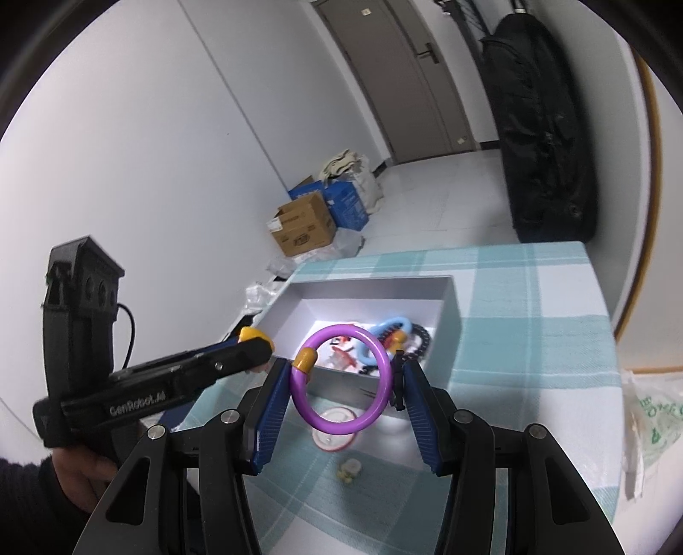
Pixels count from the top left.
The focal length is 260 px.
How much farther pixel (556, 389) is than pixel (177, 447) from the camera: 0.08 m.
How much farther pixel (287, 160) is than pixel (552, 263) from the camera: 1.15 m.
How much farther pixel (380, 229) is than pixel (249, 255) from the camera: 0.20 m.
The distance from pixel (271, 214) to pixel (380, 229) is 0.60 m.
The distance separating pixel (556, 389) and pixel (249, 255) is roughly 1.26 m.
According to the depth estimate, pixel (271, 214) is 1.30 m from the camera.
